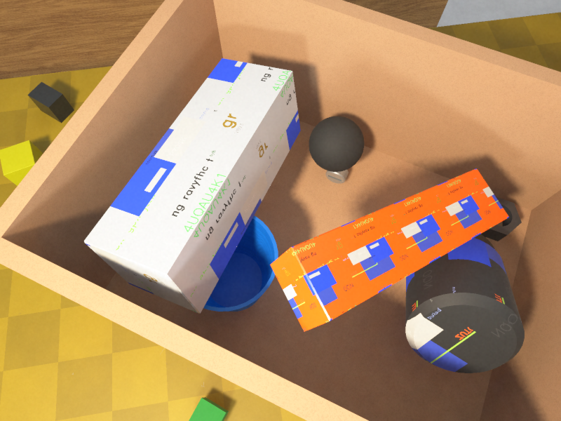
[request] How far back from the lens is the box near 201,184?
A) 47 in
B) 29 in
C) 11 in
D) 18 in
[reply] C
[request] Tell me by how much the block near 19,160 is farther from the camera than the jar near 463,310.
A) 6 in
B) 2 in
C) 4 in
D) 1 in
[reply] A
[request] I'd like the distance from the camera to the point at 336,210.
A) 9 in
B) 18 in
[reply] B
